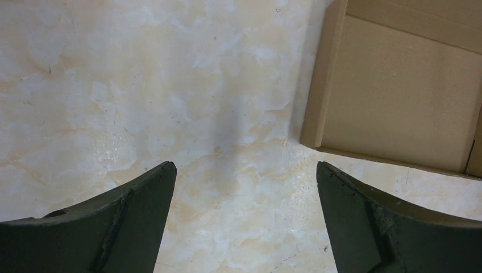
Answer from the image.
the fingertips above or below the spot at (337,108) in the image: below
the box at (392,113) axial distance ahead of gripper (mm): 97
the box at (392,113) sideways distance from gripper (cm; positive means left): -15.0
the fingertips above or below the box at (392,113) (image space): below
